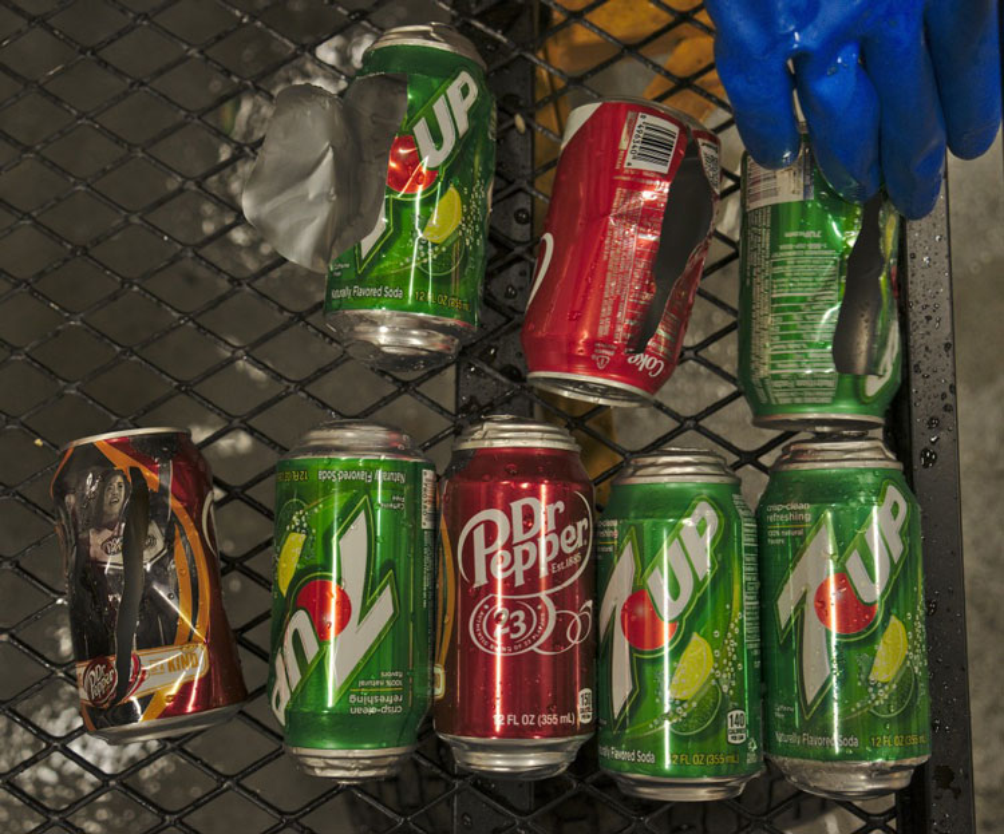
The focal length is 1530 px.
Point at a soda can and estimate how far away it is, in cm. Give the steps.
Location: (842, 620)
Edge pixels: (834, 438), (853, 797)
Size in the image = √((853 - 834)² + (797 - 438)²) = 360 px
Actual size ≈ 12.1 cm
Depth = focal length × actual size / size in the image = 1530 × 12.1 / 360 = 51.4 cm
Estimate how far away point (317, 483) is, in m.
0.525
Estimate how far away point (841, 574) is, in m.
0.515
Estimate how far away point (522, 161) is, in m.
0.596
